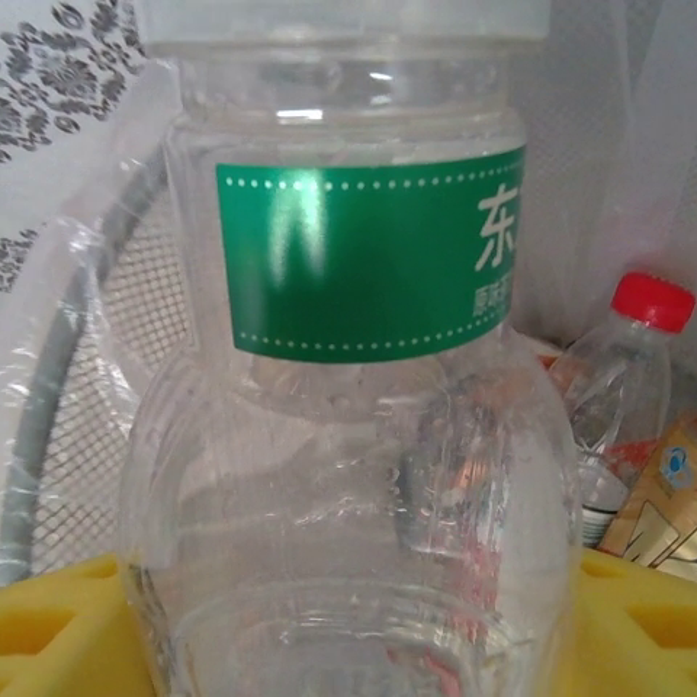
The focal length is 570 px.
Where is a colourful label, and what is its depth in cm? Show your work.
Location: (359, 265)
Edge pixels: (369, 167), (380, 361)
Apparent size = √((380 - 369)² + (361 - 167)²) = 194 px
Real size ≈ 2.6 cm
Distance = focal length · real size / apparent size = 570 · 2.6 / 194 = 7.6 cm
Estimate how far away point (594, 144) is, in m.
0.193
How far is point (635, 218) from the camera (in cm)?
21.9
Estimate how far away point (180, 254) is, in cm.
16.6
